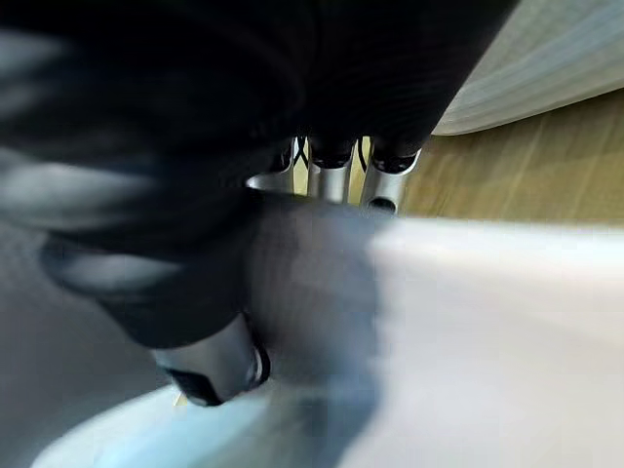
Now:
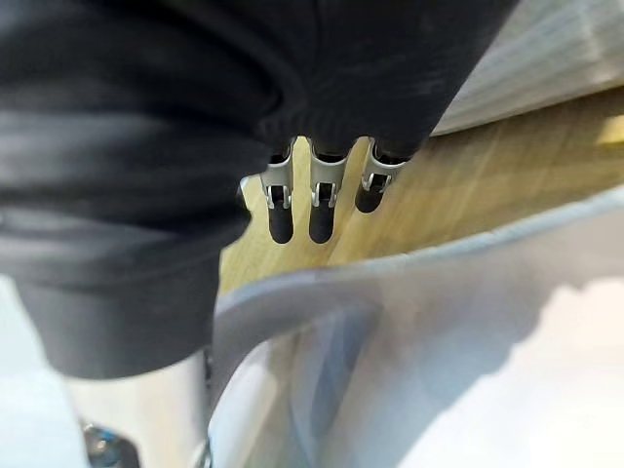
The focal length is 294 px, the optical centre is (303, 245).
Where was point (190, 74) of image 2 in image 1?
on the gripper
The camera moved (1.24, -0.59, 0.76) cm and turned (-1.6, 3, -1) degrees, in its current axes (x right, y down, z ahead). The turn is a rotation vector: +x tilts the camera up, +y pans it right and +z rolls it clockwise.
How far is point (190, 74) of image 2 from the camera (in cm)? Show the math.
Same point in image 1: it moves with the camera, so can't triangulate
Depth by eye ≈ 4.0 cm
